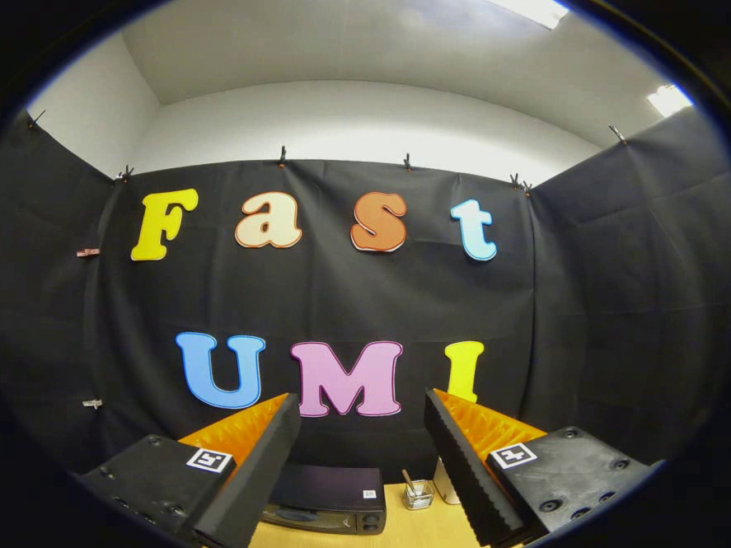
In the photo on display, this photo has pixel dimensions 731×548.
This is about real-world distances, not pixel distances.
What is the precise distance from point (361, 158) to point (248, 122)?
1214mm

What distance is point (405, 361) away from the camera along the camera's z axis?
847 mm

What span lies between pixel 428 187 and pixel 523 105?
245.0 cm

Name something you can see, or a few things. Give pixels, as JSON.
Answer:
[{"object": "dark box-shaped toaster oven", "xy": [327, 500]}]

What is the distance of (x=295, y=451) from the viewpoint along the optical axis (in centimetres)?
70.9

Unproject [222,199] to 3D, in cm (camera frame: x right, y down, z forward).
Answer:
(-54.6, -33.1, 90.1)

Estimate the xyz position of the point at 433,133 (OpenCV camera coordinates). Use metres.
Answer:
(0.511, -1.225, 1.738)

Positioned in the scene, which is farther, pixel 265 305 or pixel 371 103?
pixel 371 103

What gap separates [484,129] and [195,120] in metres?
2.463

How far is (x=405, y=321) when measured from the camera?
0.887m

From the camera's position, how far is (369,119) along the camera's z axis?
5.585 feet

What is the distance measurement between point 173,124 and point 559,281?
9.746 ft

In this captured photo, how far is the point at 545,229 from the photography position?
1.056 meters

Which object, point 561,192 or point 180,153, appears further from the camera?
point 180,153

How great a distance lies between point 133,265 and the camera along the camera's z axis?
771mm

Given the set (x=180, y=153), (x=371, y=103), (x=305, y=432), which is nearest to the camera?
(x=305, y=432)

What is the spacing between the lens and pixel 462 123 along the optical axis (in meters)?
1.845

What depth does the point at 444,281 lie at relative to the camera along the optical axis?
0.951 meters
